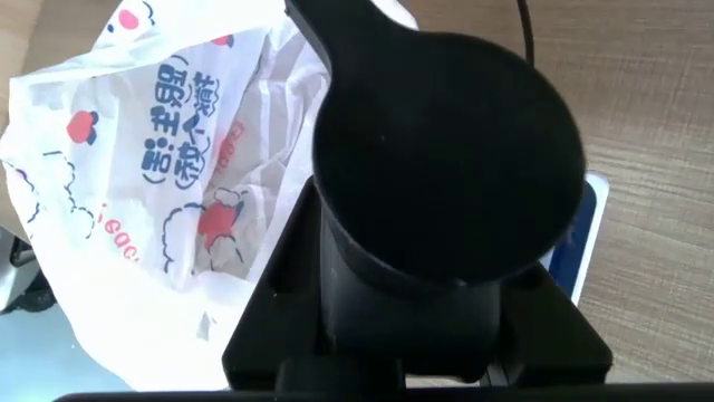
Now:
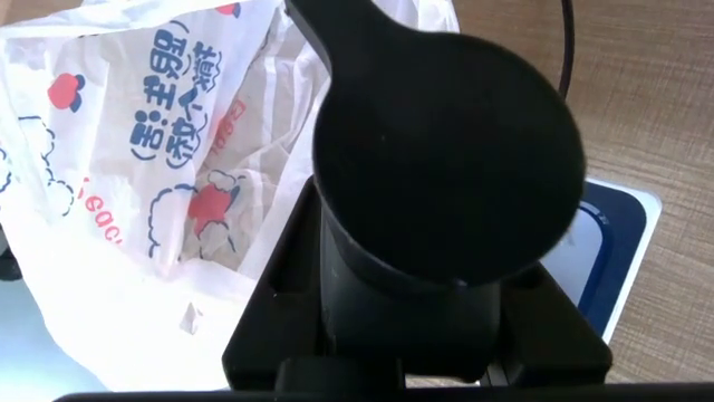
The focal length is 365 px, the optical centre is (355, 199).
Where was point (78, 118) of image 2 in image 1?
[94, 150]
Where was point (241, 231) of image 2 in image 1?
[247, 243]
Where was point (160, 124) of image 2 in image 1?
[167, 149]
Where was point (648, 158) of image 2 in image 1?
[612, 144]
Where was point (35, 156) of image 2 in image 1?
[58, 187]
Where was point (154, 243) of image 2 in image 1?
[169, 260]
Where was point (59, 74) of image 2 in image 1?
[76, 112]
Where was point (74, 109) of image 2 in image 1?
[90, 143]
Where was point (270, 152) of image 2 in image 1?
[269, 167]
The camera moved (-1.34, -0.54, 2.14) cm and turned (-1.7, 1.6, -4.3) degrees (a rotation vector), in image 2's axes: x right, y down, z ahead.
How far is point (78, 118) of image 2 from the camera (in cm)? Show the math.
Same point in image 1: (94, 150)
Lens distortion: small
Without the rotation = (94, 150) rotated by (1.7, -1.6, 4.3) degrees = (82, 117)
Shift in x = 82 - 78 = 4 px, too small to triangulate
Estimated depth ≈ 26.8 cm
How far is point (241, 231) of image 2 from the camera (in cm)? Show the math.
Same point in image 1: (247, 243)
Lens distortion: small
Without the rotation = (247, 243) rotated by (1.7, -1.6, 4.3) degrees = (234, 224)
Shift in x = 234 - 241 = -7 px, too small to triangulate
Estimated depth ≈ 29.4 cm
